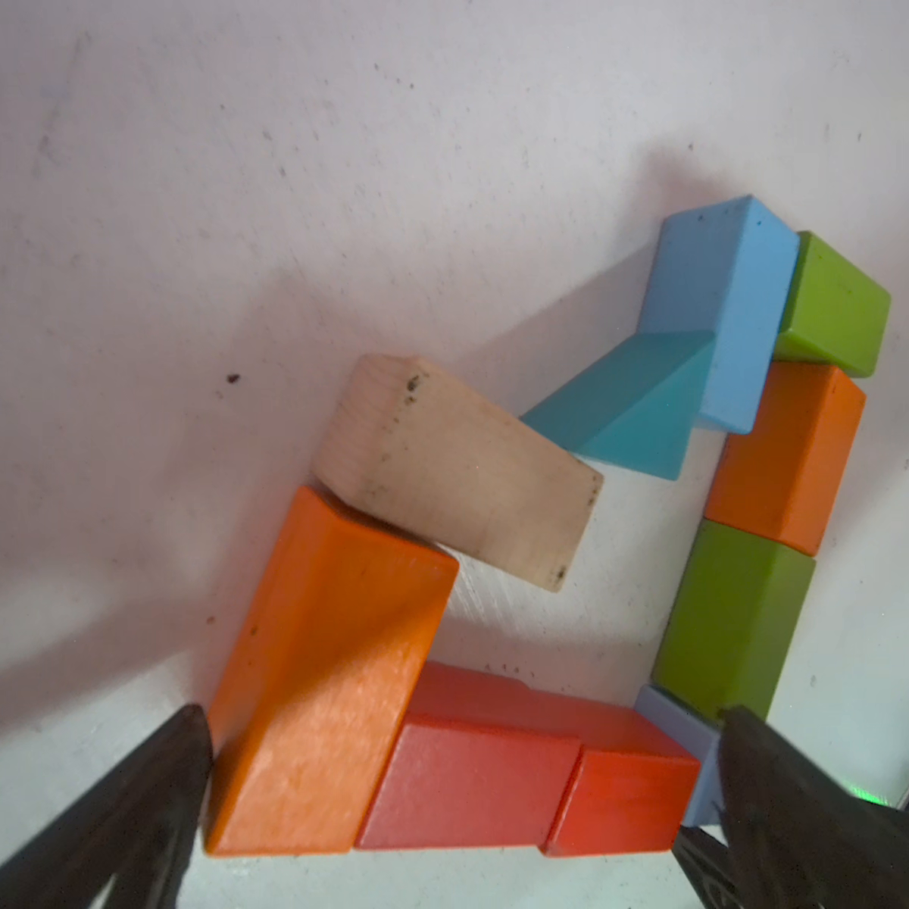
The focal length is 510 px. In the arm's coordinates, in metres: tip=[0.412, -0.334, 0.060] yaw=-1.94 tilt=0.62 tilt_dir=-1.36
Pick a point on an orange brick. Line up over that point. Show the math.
Orange brick: at (335, 638)
Spot straight below the gripper: (426, 696)
Error right in the image ≈ -0.018 m
Error up in the image ≈ 0.017 m
Image right, in the arm's axes = (cos(yaw), sin(yaw)) = (cos(-1.94), sin(-1.94)) = (-0.361, -0.933)
Image up, in the arm's axes = (-sin(yaw), cos(yaw)) = (0.933, -0.361)
Move = error right × image right + error up × image up = -0.018 × (-0.361, -0.933) + 0.017 × (0.933, -0.361) = (0.022, 0.011) m
Target = tip + move = (0.412, -0.334) + (0.022, 0.011) = (0.434, -0.323) m
Length of the move = √(0.022² + 0.011²) = 0.025 m
Lined up to begin with (within 0.02 m)? 0.025 ≥ 0.02, so no
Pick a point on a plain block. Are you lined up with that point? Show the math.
Plain block: at (426, 456)
Spot straight below the gripper: (426, 696)
Error right in the image ≈ 0.001 m
Error up in the image ≈ 0.048 m
Image right, in the arm's axes = (cos(yaw), sin(yaw)) = (cos(-1.94), sin(-1.94)) = (-0.361, -0.933)
Image up, in the arm's axes = (-sin(yaw), cos(yaw)) = (0.933, -0.361)
Move = error right × image right + error up × image up = 0.001 × (-0.361, -0.933) + 0.048 × (0.933, -0.361) = (0.044, -0.018) m
Target = tip + move = (0.412, -0.334) + (0.044, -0.018) = (0.456, -0.352) m
Length of the move = √(0.044² + (-0.018)²) = 0.048 m
Lined up (within 0.02 m)? 0.048 ≥ 0.02, so no
